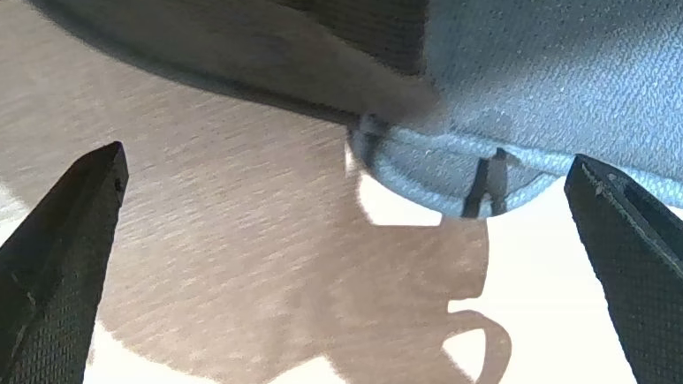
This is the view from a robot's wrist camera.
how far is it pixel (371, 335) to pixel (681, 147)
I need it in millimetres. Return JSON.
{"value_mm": 117}
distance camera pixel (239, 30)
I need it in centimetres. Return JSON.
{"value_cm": 16.4}
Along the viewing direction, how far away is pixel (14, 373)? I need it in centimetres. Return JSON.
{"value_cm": 7.0}
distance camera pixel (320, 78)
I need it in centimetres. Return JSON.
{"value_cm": 17.0}
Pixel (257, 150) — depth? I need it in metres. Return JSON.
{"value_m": 0.181}
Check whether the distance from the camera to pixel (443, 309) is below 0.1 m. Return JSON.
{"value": false}
